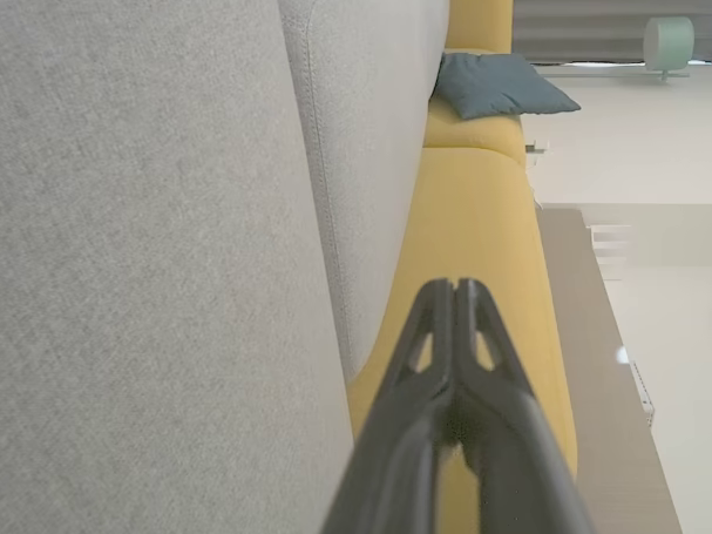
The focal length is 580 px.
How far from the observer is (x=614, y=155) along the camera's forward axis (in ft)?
7.584

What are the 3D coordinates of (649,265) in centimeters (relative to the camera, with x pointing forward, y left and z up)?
(206.6, -112.4, 0.2)

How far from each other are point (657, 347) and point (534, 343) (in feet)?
3.168

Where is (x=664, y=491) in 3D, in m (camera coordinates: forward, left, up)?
(1.032, -0.589, -0.434)

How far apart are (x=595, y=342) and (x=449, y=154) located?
26.74 inches

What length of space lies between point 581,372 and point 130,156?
1.287 m

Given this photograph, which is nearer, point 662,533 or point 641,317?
point 662,533

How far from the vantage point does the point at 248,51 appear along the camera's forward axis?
32.8 cm

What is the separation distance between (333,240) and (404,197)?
42.3cm

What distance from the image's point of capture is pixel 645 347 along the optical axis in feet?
5.612

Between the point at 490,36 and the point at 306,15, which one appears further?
the point at 490,36

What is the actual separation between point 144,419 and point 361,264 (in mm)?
552

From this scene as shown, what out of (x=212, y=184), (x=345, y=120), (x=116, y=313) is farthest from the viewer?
(x=345, y=120)

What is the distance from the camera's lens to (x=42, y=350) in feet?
0.612

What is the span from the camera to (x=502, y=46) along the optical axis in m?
2.657

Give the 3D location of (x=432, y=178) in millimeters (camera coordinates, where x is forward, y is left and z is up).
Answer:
(1531, -206, 238)

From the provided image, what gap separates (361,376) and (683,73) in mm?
3406

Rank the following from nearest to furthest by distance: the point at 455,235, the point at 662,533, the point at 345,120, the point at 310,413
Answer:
the point at 310,413
the point at 345,120
the point at 662,533
the point at 455,235

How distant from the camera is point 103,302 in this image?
21.0 centimetres

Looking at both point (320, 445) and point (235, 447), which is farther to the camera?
point (320, 445)

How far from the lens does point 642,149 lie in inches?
92.61

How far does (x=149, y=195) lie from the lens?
0.234 m

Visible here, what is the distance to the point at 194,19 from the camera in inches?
10.54
